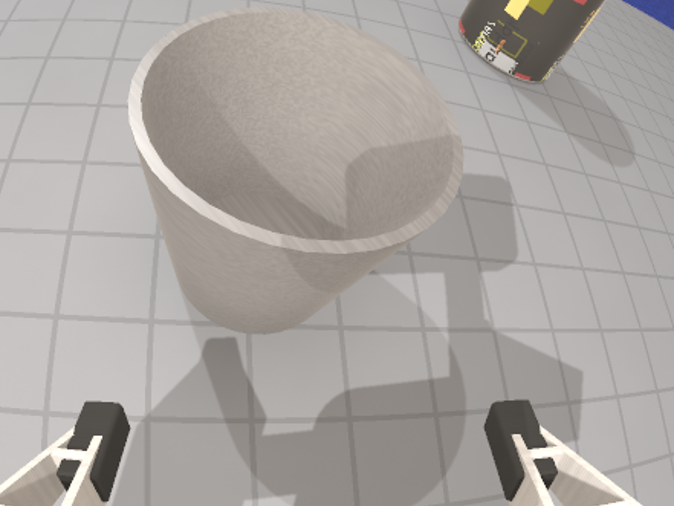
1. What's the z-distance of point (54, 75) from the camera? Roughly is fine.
about 8 inches
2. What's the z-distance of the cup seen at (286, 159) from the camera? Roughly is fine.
about 7 inches
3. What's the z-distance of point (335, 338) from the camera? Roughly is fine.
about 7 inches
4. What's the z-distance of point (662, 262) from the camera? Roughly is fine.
about 11 inches
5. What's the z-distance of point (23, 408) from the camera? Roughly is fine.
about 5 inches
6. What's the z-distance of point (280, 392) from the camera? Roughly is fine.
about 6 inches
